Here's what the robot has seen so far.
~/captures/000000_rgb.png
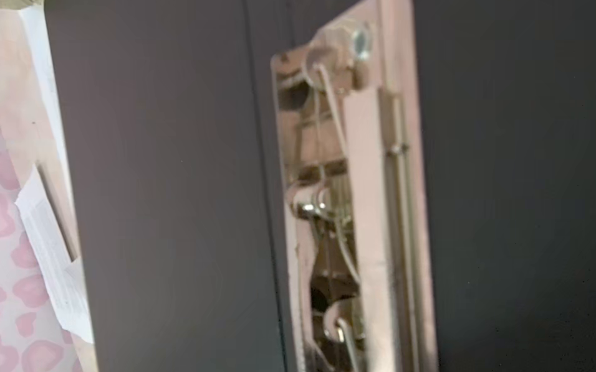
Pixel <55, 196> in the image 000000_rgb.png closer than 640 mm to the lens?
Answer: yep
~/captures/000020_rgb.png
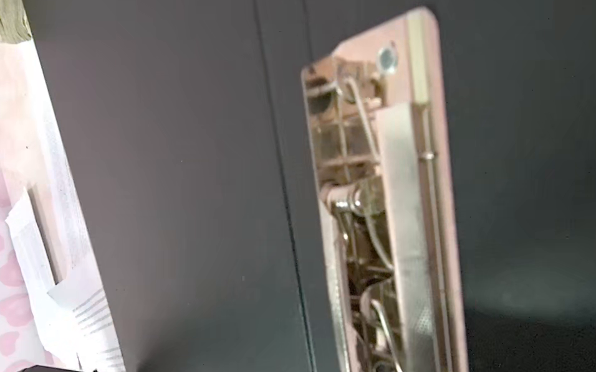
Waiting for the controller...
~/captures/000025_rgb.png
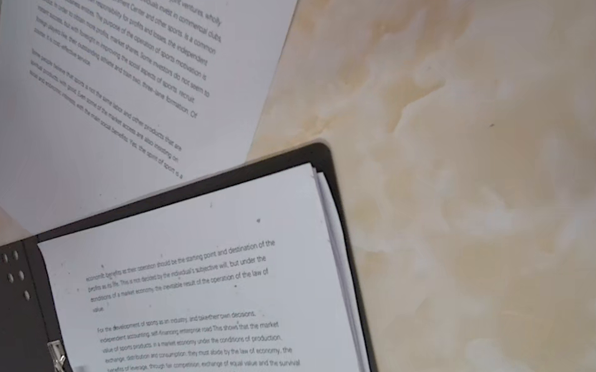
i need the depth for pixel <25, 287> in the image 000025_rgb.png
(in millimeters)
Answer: 319
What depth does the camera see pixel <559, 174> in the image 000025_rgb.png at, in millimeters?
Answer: 148
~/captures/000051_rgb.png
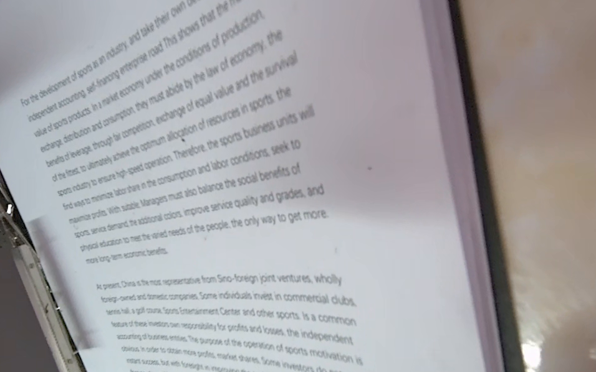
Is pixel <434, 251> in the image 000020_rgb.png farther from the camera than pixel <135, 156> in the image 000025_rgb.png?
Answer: nope
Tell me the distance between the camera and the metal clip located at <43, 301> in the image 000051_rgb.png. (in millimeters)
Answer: 239
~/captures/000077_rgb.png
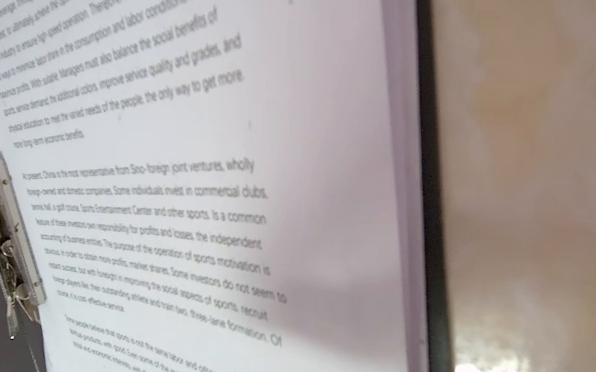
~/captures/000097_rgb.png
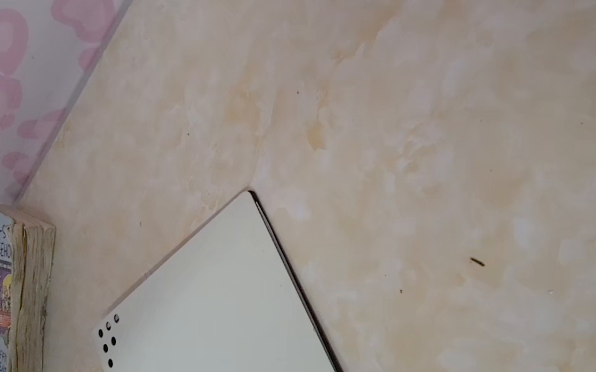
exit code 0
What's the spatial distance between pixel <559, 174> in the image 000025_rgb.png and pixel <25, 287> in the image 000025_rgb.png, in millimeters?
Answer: 354
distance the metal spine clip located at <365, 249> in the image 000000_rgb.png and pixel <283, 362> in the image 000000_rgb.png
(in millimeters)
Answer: 47
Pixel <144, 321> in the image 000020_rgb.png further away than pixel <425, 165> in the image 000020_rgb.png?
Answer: yep
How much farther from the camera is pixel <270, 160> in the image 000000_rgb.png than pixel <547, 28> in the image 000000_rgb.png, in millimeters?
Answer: 48
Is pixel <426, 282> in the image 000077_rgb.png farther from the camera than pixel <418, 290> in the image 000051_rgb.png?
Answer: nope
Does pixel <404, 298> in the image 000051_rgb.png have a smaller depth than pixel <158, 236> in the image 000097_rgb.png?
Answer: yep
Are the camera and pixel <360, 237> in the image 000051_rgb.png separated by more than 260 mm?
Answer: nope
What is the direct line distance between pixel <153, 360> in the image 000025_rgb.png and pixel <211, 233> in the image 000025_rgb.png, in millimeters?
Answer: 94
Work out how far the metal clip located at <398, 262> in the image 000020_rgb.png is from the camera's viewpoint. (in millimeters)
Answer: 92
